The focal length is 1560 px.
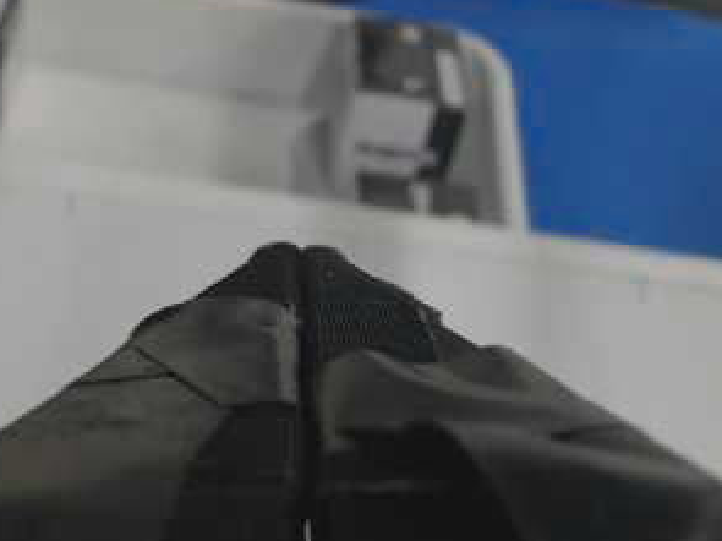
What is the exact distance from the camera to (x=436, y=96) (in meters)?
0.635

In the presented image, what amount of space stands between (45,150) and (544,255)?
22.8 cm

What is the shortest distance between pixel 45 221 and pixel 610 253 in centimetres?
19.2

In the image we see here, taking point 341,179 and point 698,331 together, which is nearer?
point 698,331

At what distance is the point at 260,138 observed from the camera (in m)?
0.681

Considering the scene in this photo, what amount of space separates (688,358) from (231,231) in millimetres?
155

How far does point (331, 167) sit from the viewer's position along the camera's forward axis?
66.0cm

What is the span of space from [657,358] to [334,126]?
20.8 centimetres

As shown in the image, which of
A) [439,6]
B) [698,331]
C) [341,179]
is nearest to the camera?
[698,331]

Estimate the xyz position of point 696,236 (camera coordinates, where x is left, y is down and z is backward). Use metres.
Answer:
(-0.146, -0.015, -0.685)

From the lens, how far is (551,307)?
0.517 m

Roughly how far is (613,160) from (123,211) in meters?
0.284

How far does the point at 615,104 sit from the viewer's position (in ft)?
2.449

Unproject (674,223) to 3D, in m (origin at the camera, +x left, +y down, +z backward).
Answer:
(-0.137, -0.020, -0.688)

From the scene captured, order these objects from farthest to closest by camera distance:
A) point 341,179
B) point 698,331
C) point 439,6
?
point 439,6 > point 341,179 > point 698,331

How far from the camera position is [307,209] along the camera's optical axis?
0.524m

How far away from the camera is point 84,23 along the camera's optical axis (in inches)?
26.67

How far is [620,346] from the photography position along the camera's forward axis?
0.511 metres

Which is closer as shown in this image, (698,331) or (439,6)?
(698,331)

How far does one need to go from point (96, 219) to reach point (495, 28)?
1.079ft

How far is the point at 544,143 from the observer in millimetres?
712

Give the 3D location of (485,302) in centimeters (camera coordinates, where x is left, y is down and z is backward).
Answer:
(-4.1, 1.0, -51.3)

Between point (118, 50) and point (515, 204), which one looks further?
point (118, 50)
